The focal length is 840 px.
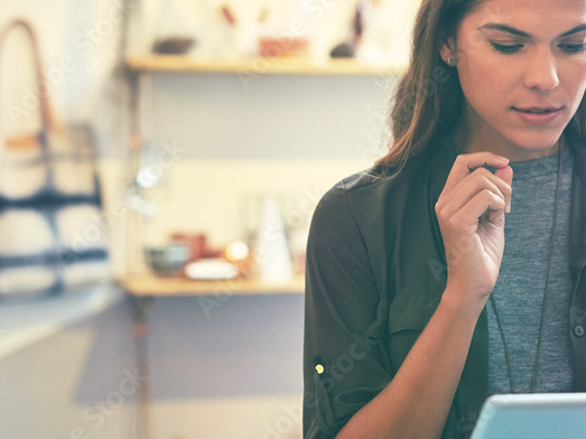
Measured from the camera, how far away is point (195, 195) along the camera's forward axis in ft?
9.00

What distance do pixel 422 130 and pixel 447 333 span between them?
32 centimetres

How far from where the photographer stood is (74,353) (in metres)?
2.73

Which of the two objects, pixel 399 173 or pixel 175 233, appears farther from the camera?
pixel 175 233

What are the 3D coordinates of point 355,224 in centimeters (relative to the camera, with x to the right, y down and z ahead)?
(8, 1, 110)

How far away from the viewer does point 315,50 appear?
2.71m

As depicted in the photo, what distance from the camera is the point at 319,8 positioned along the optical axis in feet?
8.84

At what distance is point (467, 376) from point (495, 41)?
420 millimetres

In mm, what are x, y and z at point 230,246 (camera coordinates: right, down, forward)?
(-189, 83, 2591)

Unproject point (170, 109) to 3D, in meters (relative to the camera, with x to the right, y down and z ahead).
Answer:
(-0.39, -0.35, 2.73)

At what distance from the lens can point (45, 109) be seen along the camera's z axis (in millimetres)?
2639

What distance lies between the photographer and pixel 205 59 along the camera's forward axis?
2.50 meters

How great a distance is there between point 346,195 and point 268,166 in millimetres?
1646

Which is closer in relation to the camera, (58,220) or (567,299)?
(567,299)

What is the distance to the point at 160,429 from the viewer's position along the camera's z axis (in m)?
2.77

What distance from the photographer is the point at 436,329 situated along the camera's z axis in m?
0.97

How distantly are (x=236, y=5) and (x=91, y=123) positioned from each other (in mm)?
594

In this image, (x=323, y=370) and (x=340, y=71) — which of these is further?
(x=340, y=71)

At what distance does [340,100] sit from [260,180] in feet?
1.22

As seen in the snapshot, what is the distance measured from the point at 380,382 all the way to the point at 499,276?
0.71 feet

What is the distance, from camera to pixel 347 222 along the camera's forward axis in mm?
1100
